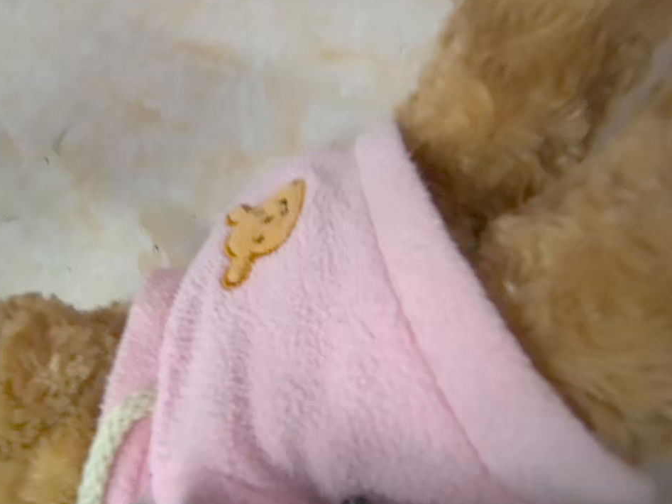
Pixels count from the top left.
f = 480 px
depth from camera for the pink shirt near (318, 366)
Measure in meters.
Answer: Roughly 0.099 meters.
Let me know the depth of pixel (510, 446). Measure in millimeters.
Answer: Depth: 89 millimeters.
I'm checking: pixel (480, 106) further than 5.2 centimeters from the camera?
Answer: yes
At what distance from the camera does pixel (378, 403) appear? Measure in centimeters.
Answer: The camera is 9.4 centimeters from pixel (378, 403).
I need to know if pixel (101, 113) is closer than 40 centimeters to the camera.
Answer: yes
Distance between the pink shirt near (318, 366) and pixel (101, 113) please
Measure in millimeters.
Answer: 293 millimeters
